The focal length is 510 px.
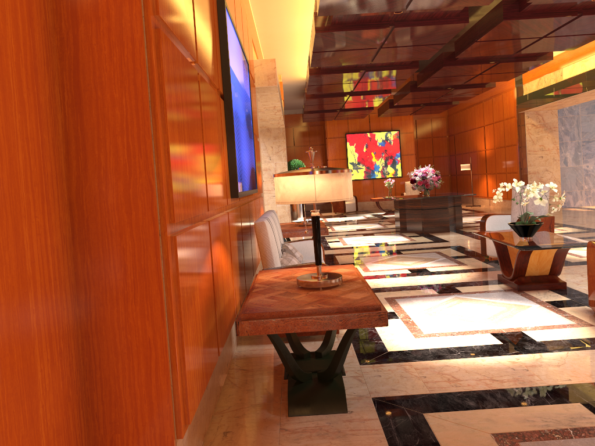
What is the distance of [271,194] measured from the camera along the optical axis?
1425 centimetres

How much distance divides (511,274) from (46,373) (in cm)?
483

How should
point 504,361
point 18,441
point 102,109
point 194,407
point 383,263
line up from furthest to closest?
point 383,263 > point 504,361 > point 194,407 > point 102,109 > point 18,441

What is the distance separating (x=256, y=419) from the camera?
267 cm

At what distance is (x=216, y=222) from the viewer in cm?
302

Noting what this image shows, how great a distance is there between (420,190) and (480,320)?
6.85 metres

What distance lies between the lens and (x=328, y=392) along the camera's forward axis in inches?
109

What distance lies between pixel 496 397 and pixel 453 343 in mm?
911

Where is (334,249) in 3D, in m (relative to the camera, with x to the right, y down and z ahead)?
(0.64, 0.82, 8.99)

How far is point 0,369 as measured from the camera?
56.1 inches

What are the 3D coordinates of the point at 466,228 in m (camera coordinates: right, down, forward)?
(3.57, 0.55, 10.89)

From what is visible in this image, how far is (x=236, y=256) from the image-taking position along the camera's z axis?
3900mm

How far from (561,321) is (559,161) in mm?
11691

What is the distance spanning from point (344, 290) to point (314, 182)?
0.62 m

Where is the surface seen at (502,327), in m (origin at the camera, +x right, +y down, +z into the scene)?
(1.57, 0.96, 3.95)

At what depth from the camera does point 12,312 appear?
150 cm

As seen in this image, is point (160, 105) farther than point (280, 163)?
No

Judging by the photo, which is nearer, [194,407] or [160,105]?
[160,105]

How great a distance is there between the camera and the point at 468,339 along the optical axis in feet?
12.2

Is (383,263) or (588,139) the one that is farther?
(588,139)

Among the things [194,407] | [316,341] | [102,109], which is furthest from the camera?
[316,341]

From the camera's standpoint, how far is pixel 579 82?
1128 cm

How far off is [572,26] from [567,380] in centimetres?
661
